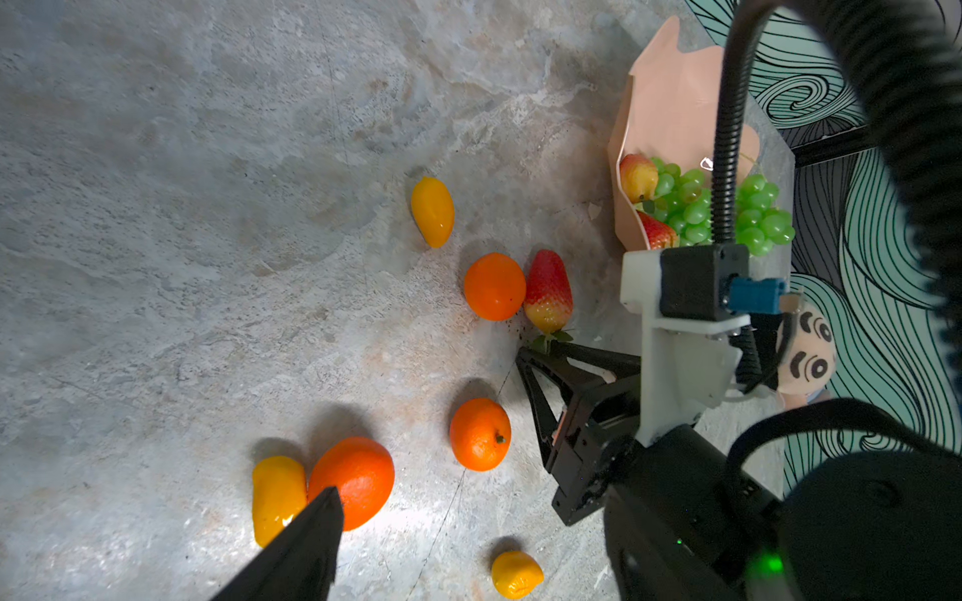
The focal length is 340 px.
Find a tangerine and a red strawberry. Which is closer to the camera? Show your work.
Tangerine: pixel (355, 468), depth ~ 16.7 cm
Red strawberry: pixel (549, 305), depth ~ 23.9 cm
Compare the depths: 16.7 < 23.9
Answer: tangerine
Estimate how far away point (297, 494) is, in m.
0.161
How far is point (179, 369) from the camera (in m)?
0.153
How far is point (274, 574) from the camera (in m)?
0.064
